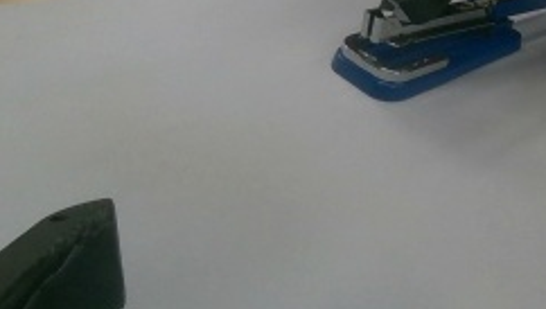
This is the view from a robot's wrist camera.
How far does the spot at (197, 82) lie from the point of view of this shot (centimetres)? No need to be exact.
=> about 29 cm
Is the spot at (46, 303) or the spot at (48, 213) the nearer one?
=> the spot at (46, 303)
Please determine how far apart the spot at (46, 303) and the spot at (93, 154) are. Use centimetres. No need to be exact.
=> about 18 cm
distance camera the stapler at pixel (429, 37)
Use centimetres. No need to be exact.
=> about 29 cm
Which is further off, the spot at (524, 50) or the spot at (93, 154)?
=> the spot at (524, 50)
